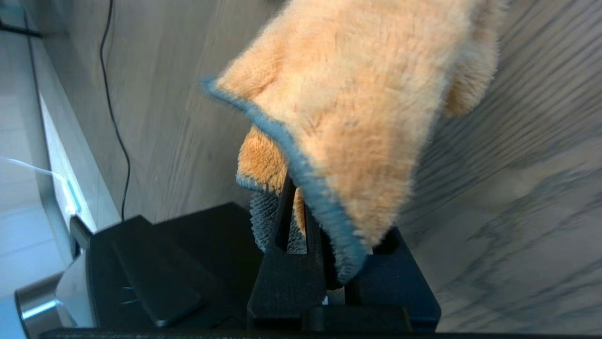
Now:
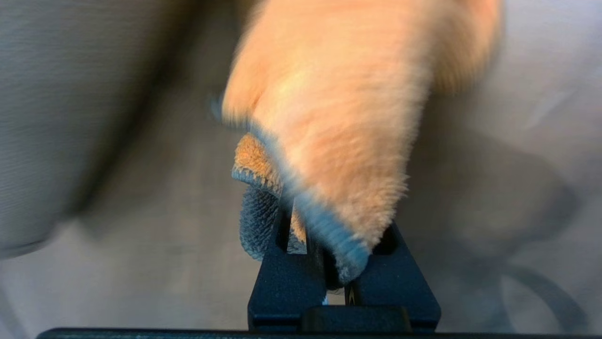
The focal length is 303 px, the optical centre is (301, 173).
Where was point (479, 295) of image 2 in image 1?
out of view
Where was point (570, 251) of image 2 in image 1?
out of view
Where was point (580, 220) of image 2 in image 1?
out of view
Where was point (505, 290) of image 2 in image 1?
out of view
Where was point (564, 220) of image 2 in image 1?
out of view
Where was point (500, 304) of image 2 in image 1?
out of view
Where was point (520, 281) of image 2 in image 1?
out of view
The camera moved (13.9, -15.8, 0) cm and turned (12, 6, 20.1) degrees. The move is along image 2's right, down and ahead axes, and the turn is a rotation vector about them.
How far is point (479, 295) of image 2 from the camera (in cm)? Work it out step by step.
Same point in image 1: out of view, so can't triangulate
Depth ≈ 13.2 cm
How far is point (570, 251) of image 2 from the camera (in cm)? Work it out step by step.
Same point in image 1: out of view, so can't triangulate
Depth ≈ 10.9 cm
